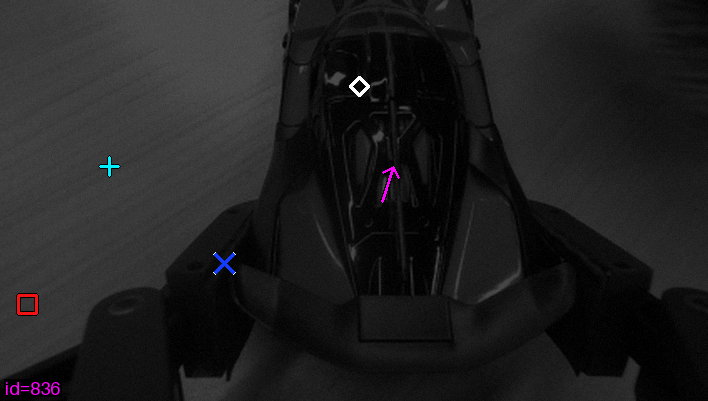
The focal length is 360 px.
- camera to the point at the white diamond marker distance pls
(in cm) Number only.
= 8.4
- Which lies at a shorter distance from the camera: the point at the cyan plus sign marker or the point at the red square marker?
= point at the red square marker
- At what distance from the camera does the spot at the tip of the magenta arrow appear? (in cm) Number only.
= 7.6
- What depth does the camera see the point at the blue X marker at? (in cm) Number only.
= 6.4
